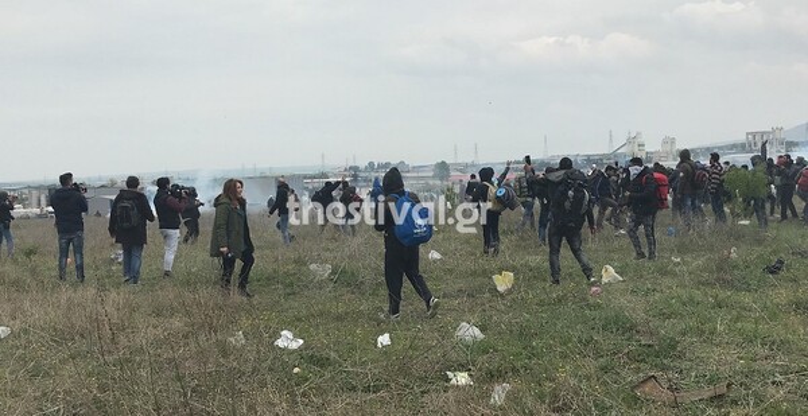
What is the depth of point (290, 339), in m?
5.062
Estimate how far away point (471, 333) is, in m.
4.959
